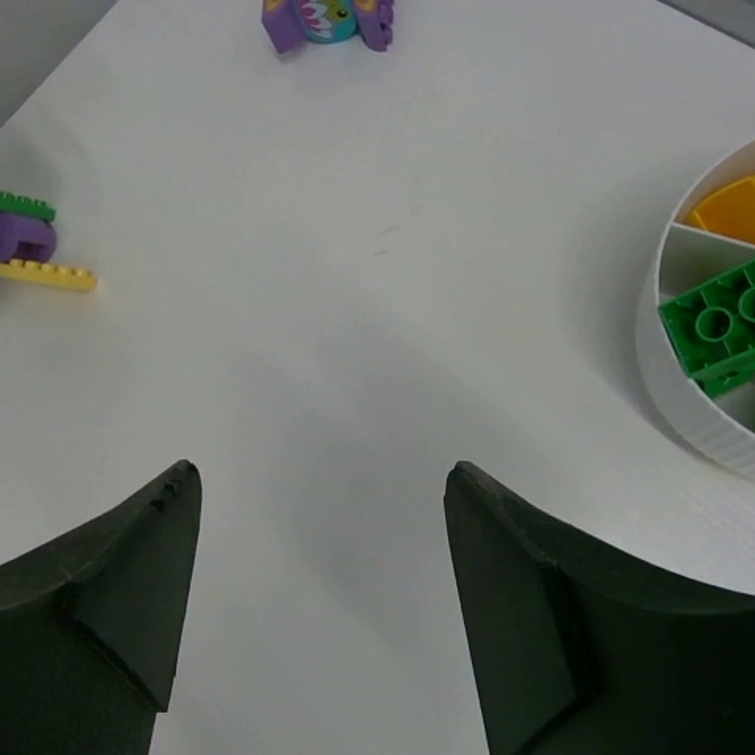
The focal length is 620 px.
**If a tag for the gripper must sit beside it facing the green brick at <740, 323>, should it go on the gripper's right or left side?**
Right.

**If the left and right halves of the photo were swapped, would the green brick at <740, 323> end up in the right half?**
No.

